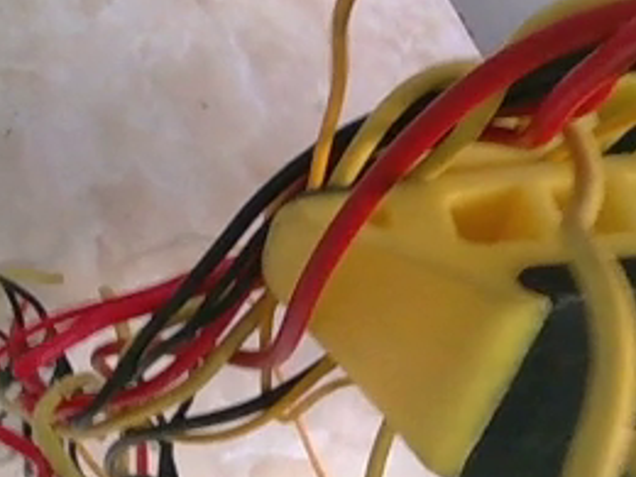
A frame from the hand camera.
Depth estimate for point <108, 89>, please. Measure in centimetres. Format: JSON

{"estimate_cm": 34.7}

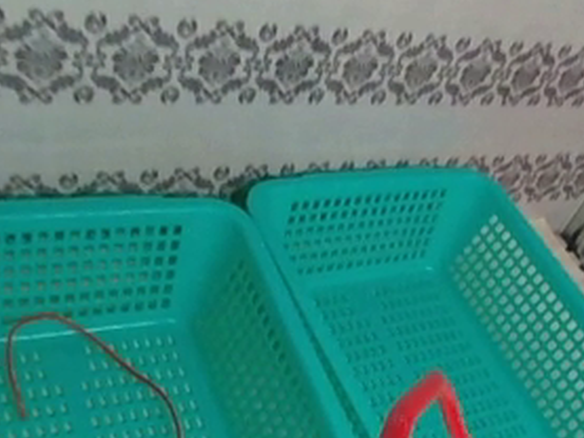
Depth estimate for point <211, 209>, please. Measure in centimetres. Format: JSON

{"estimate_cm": 62.3}

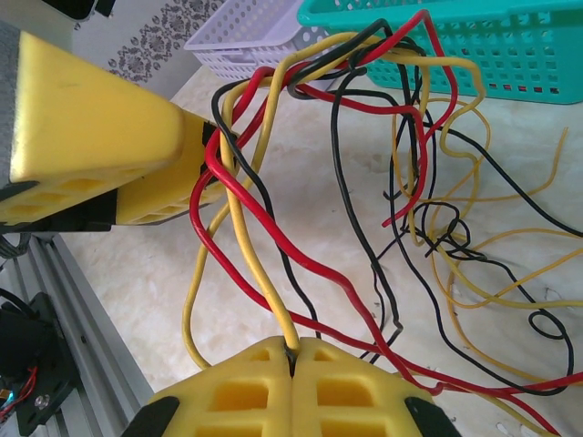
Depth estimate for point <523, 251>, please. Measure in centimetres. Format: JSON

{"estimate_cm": 21.9}

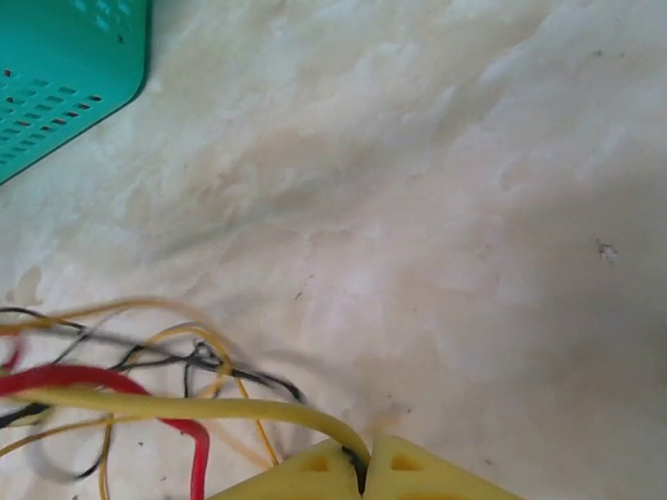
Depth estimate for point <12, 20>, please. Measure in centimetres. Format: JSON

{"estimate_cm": 21.3}

